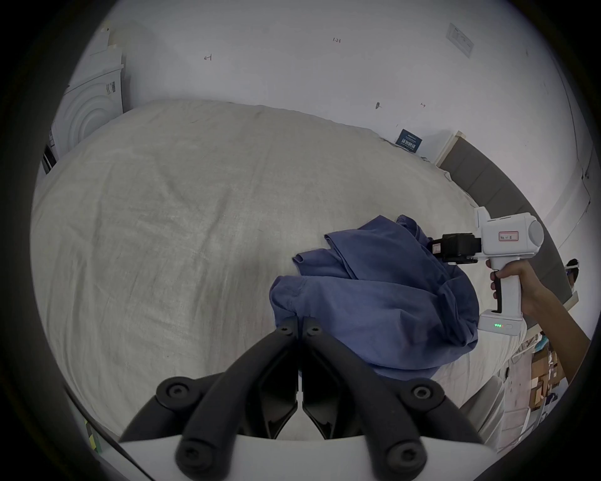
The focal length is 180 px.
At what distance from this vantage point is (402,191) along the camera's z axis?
0.442m

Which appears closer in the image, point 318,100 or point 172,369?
point 172,369

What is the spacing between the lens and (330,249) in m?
0.245

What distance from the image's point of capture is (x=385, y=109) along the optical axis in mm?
774

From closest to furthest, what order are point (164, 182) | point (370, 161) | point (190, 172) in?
1. point (164, 182)
2. point (190, 172)
3. point (370, 161)

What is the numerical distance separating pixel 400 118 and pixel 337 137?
0.632 meters

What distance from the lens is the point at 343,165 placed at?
43.0 centimetres

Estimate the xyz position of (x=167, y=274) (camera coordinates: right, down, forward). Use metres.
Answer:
(-0.159, 0.040, 0.171)

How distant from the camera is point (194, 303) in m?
0.164

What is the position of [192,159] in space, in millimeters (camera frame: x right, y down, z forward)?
(-225, -168, 298)

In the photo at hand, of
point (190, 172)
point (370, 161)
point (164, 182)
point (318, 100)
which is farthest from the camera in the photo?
point (318, 100)

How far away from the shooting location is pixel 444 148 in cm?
88.1

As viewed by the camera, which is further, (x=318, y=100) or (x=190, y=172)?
(x=318, y=100)

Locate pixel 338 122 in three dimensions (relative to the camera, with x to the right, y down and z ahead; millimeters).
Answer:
(217, -681, 860)

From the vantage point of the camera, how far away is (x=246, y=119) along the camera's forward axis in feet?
1.666

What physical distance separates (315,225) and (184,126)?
515 millimetres

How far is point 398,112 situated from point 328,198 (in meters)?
0.983

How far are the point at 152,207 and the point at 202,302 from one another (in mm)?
180

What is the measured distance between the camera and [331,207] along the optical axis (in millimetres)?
311

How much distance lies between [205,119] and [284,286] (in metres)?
0.607

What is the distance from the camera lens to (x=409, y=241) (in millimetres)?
248

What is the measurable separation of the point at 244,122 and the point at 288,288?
22.02 inches

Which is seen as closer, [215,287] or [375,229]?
[215,287]
